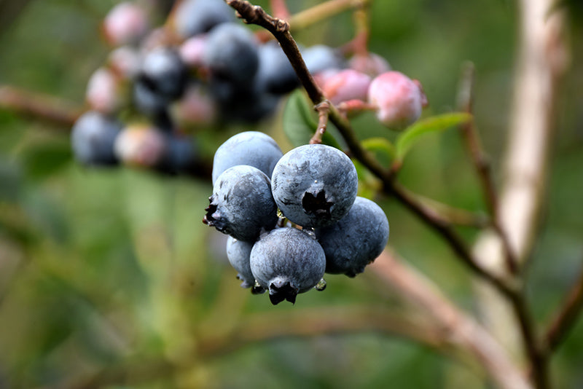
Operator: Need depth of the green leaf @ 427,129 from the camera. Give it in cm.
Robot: 18.4
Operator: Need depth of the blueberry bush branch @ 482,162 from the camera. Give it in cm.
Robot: 21.1
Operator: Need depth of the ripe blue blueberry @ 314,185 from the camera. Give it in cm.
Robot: 14.2
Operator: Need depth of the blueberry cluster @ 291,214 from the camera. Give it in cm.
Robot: 14.6
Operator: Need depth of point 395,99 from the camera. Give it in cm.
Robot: 17.5
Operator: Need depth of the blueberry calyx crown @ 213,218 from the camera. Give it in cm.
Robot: 14.8
